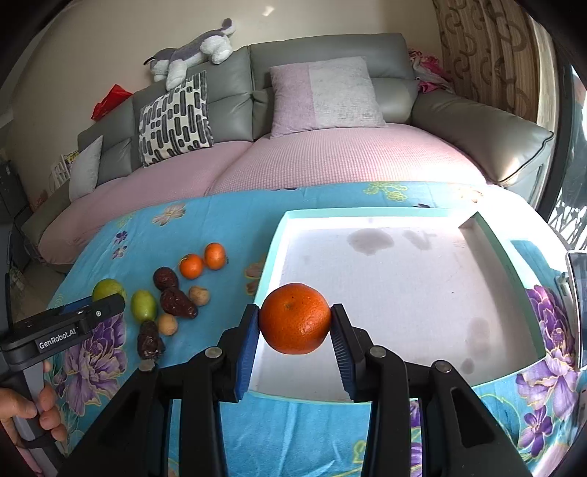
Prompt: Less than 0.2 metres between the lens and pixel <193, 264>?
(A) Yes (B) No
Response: (B) No

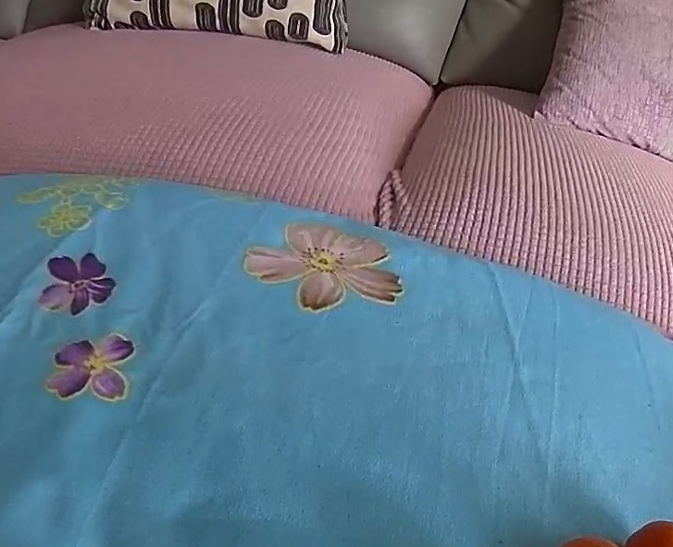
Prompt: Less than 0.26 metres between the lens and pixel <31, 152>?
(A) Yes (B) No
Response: (B) No

